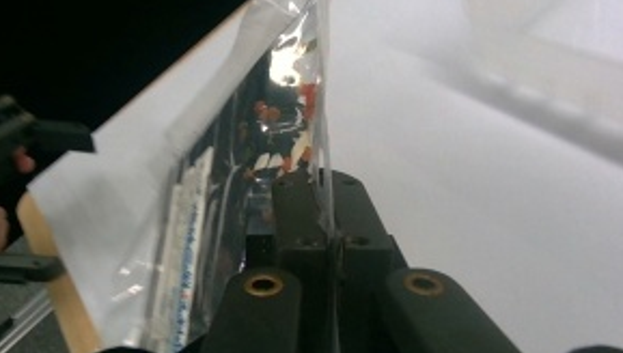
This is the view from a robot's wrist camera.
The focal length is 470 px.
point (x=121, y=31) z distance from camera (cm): 109.4
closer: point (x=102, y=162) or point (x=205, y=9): point (x=102, y=162)
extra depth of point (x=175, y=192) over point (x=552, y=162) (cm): 9.0
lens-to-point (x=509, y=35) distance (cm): 27.6
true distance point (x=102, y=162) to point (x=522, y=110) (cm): 34.6
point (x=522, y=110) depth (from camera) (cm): 29.8
